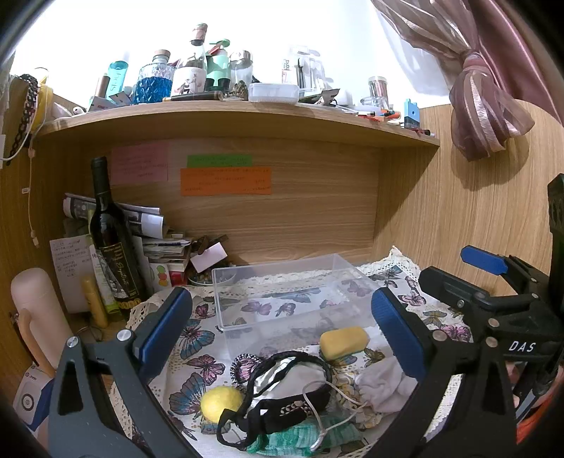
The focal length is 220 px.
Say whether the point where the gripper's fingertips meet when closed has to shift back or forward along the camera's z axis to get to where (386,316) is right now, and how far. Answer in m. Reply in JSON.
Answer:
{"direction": "back", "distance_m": 0.043}

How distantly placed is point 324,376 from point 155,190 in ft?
1.514

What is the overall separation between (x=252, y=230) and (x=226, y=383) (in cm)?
34.6

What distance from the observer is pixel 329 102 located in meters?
0.274

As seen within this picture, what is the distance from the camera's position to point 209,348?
270mm

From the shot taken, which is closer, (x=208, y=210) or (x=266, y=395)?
(x=266, y=395)

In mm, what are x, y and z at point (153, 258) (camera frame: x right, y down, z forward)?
(-226, 55, 331)

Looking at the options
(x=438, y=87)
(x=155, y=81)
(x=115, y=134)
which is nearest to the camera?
(x=155, y=81)

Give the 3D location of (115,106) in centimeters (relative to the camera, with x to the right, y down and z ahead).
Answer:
(-25.1, -18.3, 21.5)

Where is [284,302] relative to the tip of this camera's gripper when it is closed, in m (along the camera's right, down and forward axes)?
(0.006, 0.110, 0.270)

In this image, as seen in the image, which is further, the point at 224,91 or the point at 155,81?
the point at 224,91

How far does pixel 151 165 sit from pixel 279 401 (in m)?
0.475

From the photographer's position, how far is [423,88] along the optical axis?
39.0 centimetres

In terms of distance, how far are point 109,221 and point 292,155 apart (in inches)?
15.81

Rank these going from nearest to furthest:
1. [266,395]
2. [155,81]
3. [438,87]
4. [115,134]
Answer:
[266,395] < [155,81] < [115,134] < [438,87]

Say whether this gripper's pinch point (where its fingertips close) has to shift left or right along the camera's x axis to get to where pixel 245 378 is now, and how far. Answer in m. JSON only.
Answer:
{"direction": "left", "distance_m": 0.046}

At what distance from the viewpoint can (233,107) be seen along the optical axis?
23.3 centimetres

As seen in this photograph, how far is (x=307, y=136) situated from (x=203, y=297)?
385 millimetres

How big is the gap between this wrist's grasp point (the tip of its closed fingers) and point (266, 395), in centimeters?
12.9

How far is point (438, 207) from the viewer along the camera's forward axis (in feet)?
1.251

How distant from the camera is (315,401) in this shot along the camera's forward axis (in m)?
0.147

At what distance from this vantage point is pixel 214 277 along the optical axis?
341mm

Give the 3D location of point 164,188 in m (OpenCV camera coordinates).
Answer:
(-0.257, -0.085, 0.419)

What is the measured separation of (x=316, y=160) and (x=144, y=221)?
15.74 inches

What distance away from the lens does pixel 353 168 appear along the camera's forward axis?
541 millimetres

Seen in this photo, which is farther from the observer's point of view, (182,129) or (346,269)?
(346,269)

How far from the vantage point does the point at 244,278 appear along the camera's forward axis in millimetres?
400
